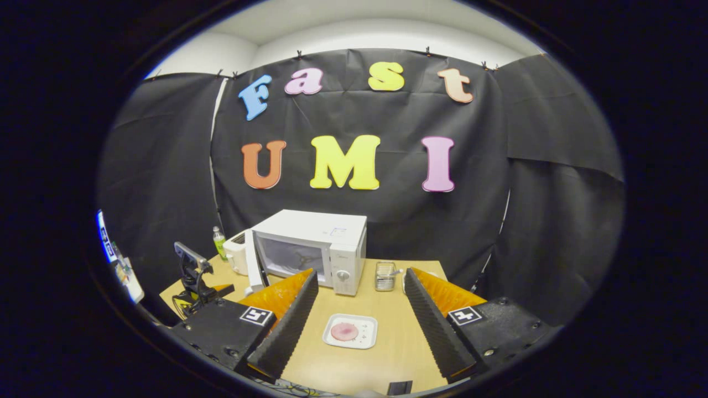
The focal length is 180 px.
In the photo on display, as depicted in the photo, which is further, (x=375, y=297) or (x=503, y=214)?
(x=503, y=214)

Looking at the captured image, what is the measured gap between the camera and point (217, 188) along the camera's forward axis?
0.885 m

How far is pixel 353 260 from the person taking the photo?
49.6cm

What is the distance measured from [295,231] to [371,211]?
17.01 inches

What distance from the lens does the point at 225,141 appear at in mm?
807

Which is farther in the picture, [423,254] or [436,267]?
[423,254]

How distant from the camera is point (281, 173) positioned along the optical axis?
0.885m

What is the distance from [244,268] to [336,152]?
0.747 meters

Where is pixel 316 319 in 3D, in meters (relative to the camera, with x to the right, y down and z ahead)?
(-0.121, 0.412, 0.435)

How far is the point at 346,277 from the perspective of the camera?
0.528 metres

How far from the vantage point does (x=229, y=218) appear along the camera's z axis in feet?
3.101

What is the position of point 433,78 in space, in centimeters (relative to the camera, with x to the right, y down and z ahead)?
(42.5, -76.6, 65.4)

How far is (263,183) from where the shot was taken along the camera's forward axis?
2.910 feet

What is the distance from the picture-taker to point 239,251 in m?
0.538

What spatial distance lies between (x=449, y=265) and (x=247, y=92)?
5.531 ft

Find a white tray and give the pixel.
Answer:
(365, 338)

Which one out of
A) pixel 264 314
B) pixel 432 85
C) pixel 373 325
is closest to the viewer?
pixel 264 314

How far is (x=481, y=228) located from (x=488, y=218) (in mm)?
72
